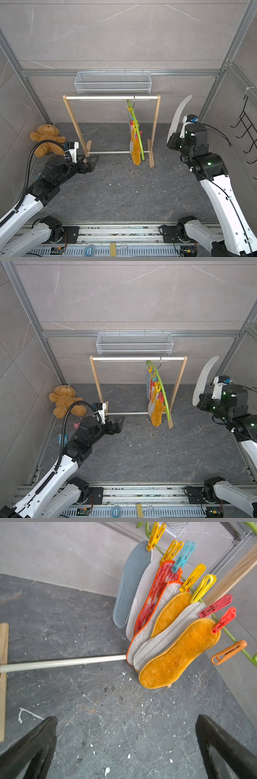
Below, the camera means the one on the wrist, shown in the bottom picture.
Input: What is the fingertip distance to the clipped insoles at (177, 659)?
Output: That's about 249 mm.
